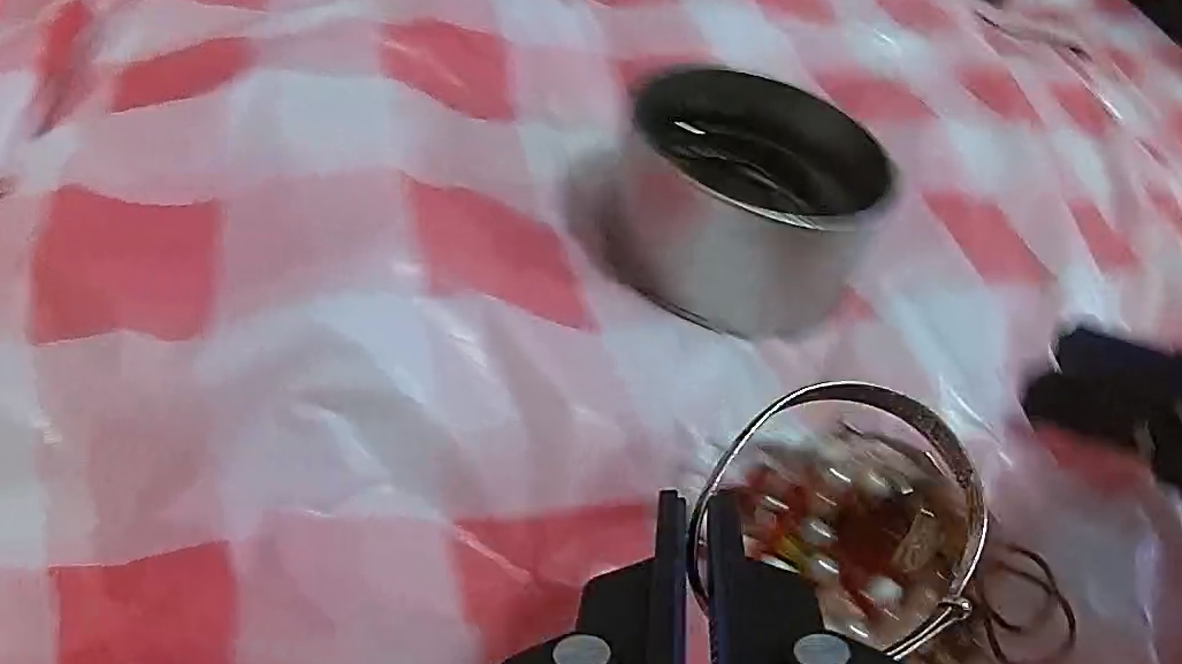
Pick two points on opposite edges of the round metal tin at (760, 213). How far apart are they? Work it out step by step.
Physical span ≈ 8.6 cm
Opposite edges: (622, 138), (857, 265)
Span in pixels = √((857 - 622)² + (265 - 138)²) = 267 px
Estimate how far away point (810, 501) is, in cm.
17.8
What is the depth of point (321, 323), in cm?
15.0
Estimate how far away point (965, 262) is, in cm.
28.0
